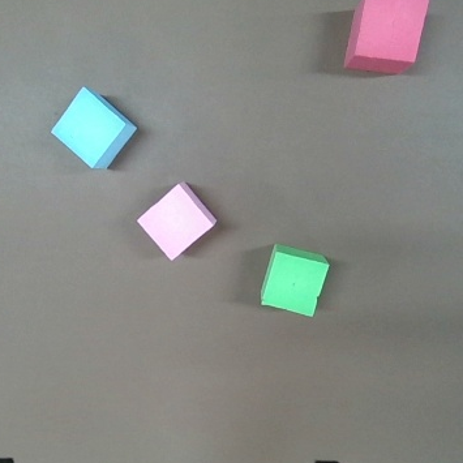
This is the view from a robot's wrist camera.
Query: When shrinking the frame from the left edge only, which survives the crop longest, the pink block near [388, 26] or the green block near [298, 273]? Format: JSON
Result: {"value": "the pink block"}
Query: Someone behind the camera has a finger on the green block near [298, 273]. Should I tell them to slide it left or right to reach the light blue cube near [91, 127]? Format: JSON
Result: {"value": "left"}
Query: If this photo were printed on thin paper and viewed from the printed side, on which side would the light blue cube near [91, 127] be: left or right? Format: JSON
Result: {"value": "left"}
